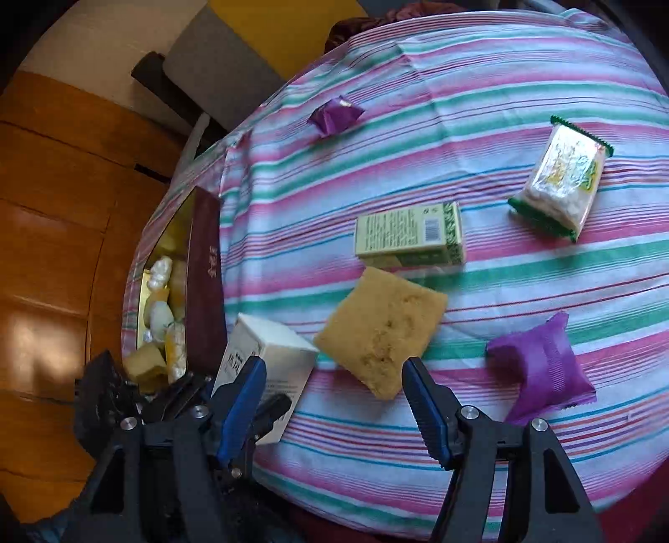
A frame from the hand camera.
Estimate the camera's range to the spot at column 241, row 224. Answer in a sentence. The camera sees the spot at column 241, row 224 at a depth of 11.8 inches.
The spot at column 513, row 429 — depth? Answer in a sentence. By my estimate, the spot at column 513, row 429 is 2.5 inches from the camera.
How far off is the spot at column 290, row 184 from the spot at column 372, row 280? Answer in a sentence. The real-world distance between the spot at column 372, row 280 and the spot at column 290, row 184 is approximately 7.0 inches.
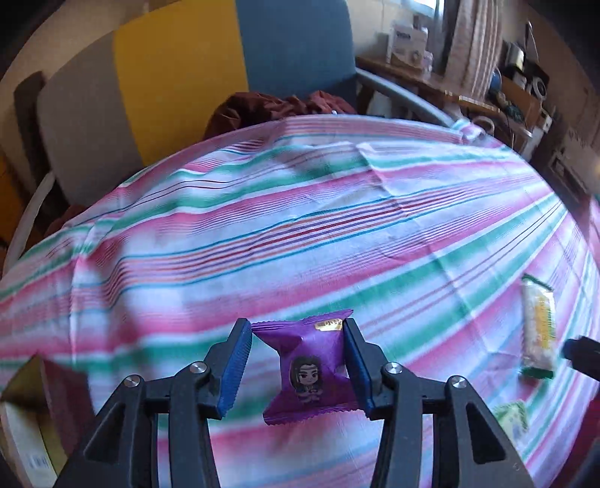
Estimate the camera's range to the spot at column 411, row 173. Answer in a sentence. The camera sees the spot at column 411, row 173 at a depth of 9.0 inches.
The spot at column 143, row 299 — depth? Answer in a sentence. By my estimate, the spot at column 143, row 299 is 5.4 inches from the camera.
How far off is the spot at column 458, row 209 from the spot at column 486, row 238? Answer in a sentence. The real-world distance between the spot at column 486, row 238 and the spot at column 458, row 209 is approximately 1.9 inches.
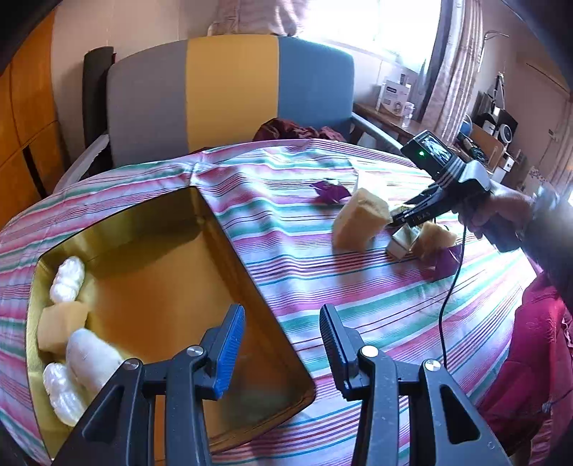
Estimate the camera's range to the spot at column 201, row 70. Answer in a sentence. The camera sees the spot at column 201, row 70 at a depth of 23.4 inches.
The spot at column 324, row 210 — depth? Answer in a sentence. By my estimate, the spot at column 324, row 210 is 13.3 inches from the camera.
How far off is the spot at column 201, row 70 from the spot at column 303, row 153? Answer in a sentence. The real-world distance between the spot at column 303, row 153 and the spot at column 201, row 70 is approximately 24.1 inches.
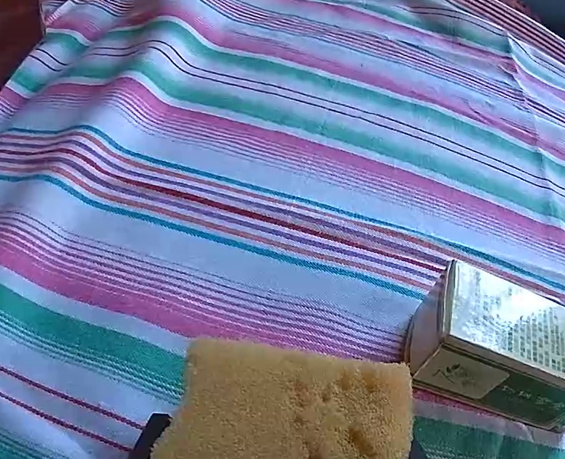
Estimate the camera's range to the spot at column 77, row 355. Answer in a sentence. The camera sees the spot at column 77, row 355 at a depth of 4.7 inches.
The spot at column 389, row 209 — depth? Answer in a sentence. By my estimate, the spot at column 389, row 209 is 7.1 inches from the camera.
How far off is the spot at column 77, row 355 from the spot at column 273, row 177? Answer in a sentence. The real-world distance between the spot at column 273, row 177 and the spot at column 77, row 355 is approximately 4.0 inches.
